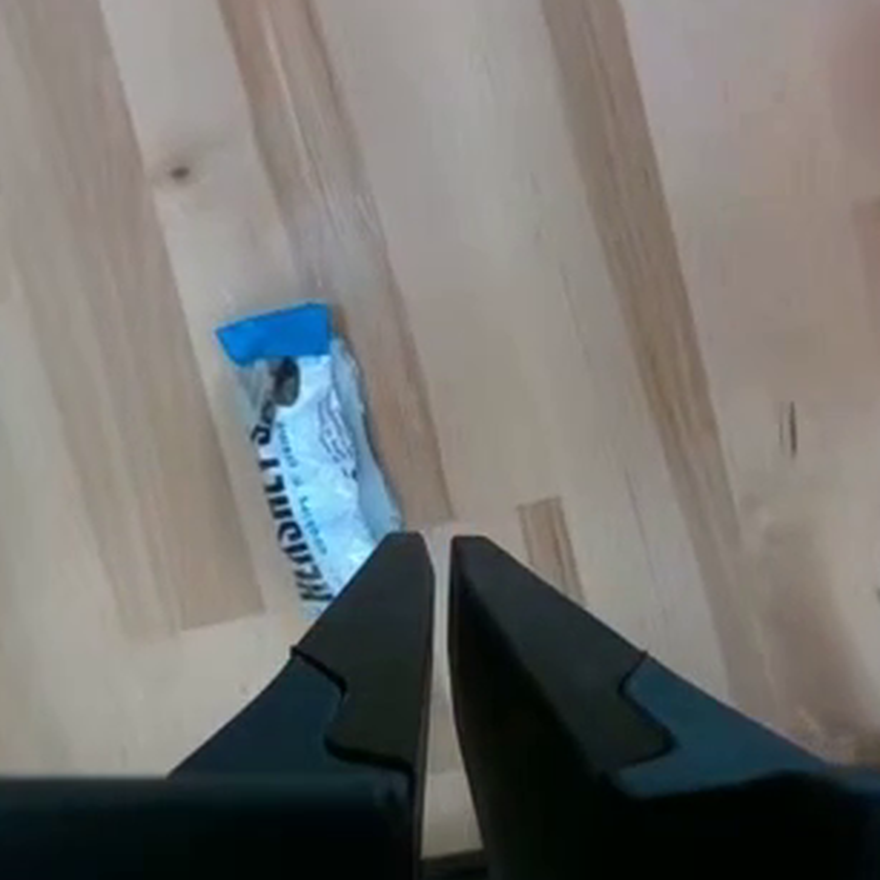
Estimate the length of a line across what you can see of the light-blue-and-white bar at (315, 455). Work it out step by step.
Physical span ≈ 2.8 cm
Endpoints: (262, 471), (367, 440)
Span in pixels = √((367 − 262)² + (471 − 440)²) = 109 px
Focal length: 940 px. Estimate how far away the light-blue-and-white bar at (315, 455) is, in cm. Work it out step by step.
Depth = focal length × physical span ÷ span in pixels = 940 × 2.8 ÷ 109 = 24.1 cm
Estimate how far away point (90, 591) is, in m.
0.27
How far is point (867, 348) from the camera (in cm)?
23.7
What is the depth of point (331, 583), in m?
0.24
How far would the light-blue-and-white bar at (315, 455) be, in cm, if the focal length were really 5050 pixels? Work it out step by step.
Depth = focal length × physical span ÷ span in pixels = 5050 × 2.8 ÷ 109 = 129.7 cm
